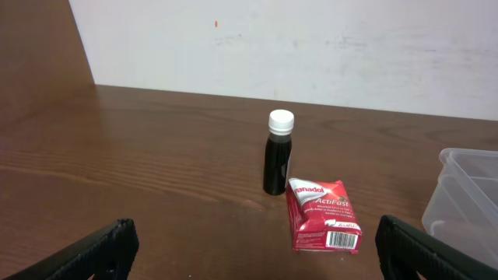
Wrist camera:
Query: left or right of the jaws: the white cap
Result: right
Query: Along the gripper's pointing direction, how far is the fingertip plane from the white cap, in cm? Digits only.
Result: 20.5
